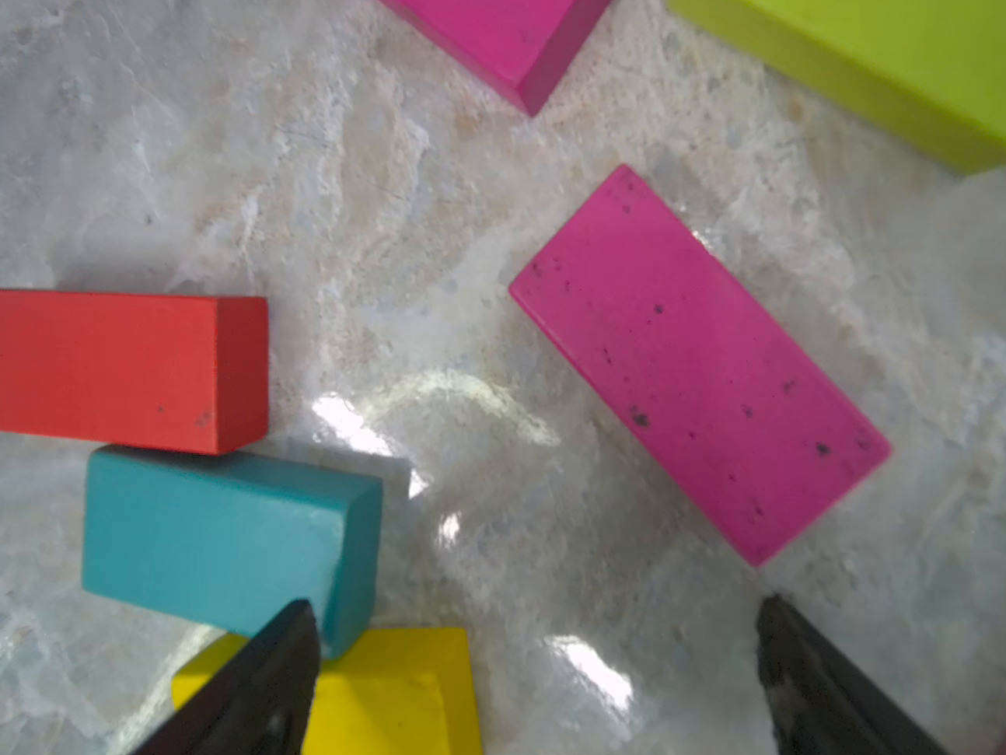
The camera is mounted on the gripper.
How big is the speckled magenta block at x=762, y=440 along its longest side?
About 61 mm
